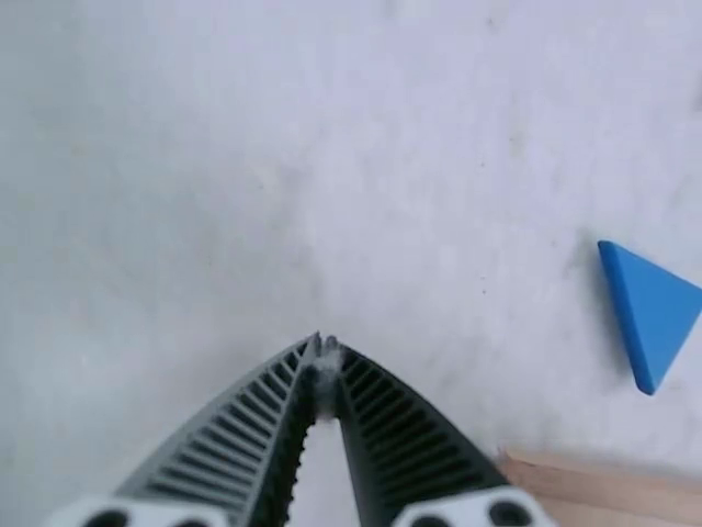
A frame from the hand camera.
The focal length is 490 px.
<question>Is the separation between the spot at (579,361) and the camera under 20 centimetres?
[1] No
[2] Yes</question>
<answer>2</answer>
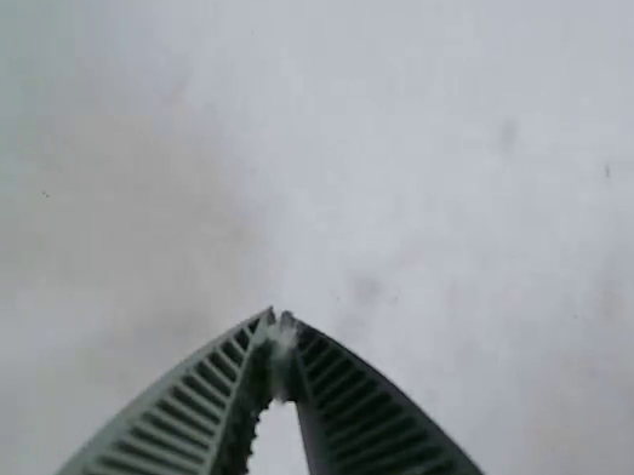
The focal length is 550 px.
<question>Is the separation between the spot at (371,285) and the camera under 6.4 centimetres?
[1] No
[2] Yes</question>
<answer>1</answer>
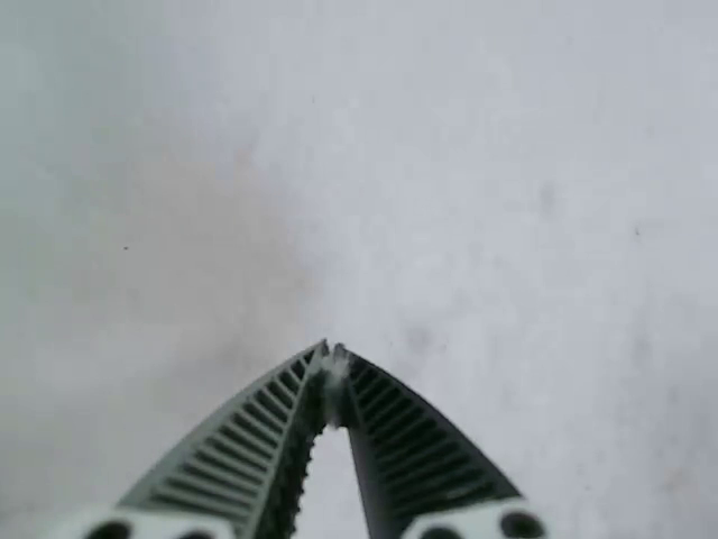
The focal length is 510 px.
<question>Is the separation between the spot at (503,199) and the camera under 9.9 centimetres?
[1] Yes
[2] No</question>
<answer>2</answer>
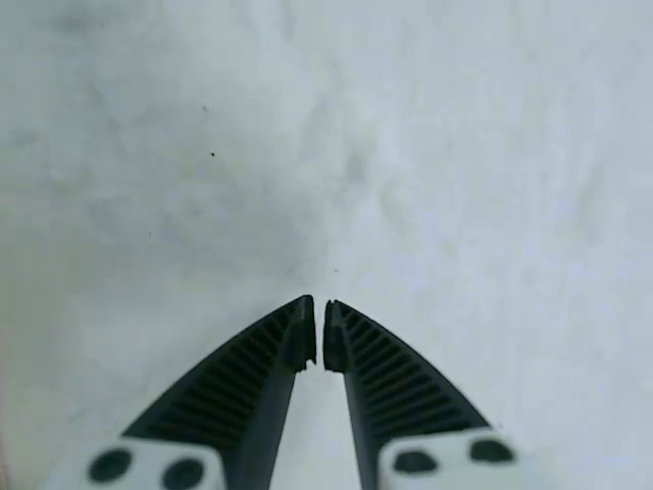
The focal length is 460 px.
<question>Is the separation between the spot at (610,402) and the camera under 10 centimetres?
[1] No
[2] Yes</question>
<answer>1</answer>
